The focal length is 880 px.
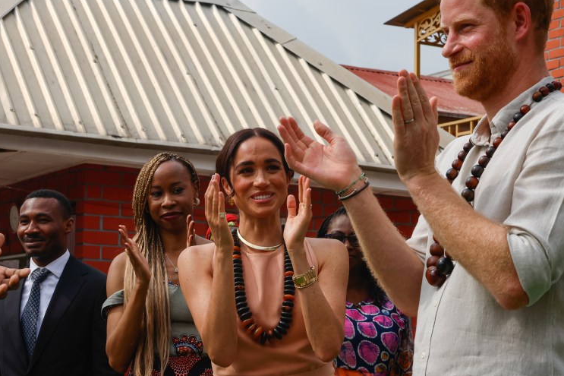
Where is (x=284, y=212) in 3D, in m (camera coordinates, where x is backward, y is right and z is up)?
(-7.45, 0.02, -0.20)

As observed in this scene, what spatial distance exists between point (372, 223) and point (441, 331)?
42 cm

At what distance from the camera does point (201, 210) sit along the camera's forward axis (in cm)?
706

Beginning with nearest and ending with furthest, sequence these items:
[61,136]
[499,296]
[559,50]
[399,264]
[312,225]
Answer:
1. [499,296]
2. [399,264]
3. [61,136]
4. [312,225]
5. [559,50]

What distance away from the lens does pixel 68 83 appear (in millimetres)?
6818

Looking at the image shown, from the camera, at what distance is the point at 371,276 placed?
4913mm

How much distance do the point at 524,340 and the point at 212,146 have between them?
4749mm

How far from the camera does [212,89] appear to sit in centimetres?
761

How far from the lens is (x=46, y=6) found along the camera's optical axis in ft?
25.1

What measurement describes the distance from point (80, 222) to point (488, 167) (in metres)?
4.67

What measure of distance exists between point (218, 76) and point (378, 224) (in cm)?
549

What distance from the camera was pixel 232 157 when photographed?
155 inches

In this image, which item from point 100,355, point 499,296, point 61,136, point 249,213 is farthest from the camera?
point 61,136

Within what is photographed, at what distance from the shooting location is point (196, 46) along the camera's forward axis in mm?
8131

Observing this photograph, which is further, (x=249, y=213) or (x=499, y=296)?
(x=249, y=213)

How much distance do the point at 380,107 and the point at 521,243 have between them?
6.48 meters

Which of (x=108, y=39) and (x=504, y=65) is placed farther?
(x=108, y=39)

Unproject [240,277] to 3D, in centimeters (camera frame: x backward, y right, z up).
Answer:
(-372, -18, -38)

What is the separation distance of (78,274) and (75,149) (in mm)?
1422

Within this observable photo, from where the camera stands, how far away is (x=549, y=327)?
2075 millimetres

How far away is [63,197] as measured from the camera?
5247mm

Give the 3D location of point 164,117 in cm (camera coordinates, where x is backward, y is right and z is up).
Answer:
(-688, -91, 55)

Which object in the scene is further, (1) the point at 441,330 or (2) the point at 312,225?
(2) the point at 312,225
